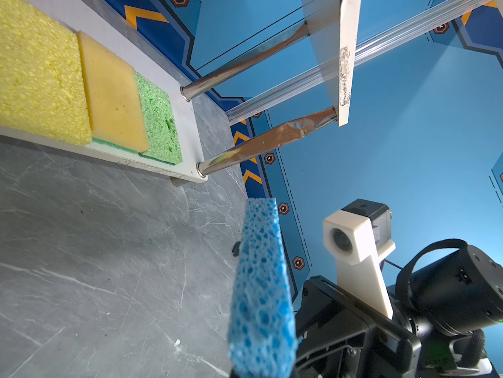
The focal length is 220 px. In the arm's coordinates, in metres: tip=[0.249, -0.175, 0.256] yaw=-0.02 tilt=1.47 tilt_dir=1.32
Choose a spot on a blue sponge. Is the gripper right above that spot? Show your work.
Blue sponge: pixel (263, 343)
Where the gripper would land: left of the image
Offset right in the image: about -0.034 m, after correcting for the viewing angle (in raw pixels, the point is right of the landing spot)
Offset up in the image: about -0.018 m
Image right, in the arm's axes = (cos(yaw), sin(yaw)) = (cos(-0.02), sin(-0.02)) = (1.000, -0.020)
Image up, in the arm's axes = (-sin(yaw), cos(yaw)) = (0.020, 1.000)
Move = offset right * image right + offset up * image up = -0.034 * (1.000, -0.020) + (-0.018) * (0.020, 1.000) = (-0.034, -0.017) m
Target = tip + move = (0.249, -0.175) + (-0.034, -0.017) = (0.215, -0.192) m
Length of the move = sqrt((-0.034)^2 + (-0.017)^2) = 0.038 m
Lined up (within 0.02 m)? 0.038 >= 0.02, so no
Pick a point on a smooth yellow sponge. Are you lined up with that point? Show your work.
Smooth yellow sponge: pixel (108, 74)
Where the gripper would land: left of the image
Offset right in the image: about -0.100 m, after correcting for the viewing angle (in raw pixels, the point is right of the landing spot)
Offset up in the image: about 0.254 m
Image right, in the arm's axes = (cos(yaw), sin(yaw)) = (cos(-0.02), sin(-0.02)) = (1.000, -0.020)
Image up, in the arm's axes = (-sin(yaw), cos(yaw)) = (0.020, 1.000)
Move = offset right * image right + offset up * image up = -0.100 * (1.000, -0.020) + 0.254 * (0.020, 1.000) = (-0.095, 0.256) m
Target = tip + move = (0.249, -0.175) + (-0.095, 0.256) = (0.154, 0.081) m
Length of the move = sqrt((-0.095)^2 + 0.256^2) = 0.273 m
Lined up (within 0.02 m)? 0.273 >= 0.02, so no
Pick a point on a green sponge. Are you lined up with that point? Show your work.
Green sponge: pixel (163, 142)
Where the gripper would land: left of the image
Offset right in the image: about -0.005 m, after correcting for the viewing angle (in raw pixels, the point is right of the landing spot)
Offset up in the image: about 0.260 m
Image right, in the arm's axes = (cos(yaw), sin(yaw)) = (cos(-0.02), sin(-0.02)) = (1.000, -0.020)
Image up, in the arm's axes = (-sin(yaw), cos(yaw)) = (0.020, 1.000)
Move = offset right * image right + offset up * image up = -0.005 * (1.000, -0.020) + 0.260 * (0.020, 1.000) = (0.000, 0.260) m
Target = tip + move = (0.249, -0.175) + (0.000, 0.260) = (0.249, 0.085) m
Length of the move = sqrt(0.000^2 + 0.260^2) = 0.260 m
Lined up (within 0.02 m)? 0.260 >= 0.02, so no
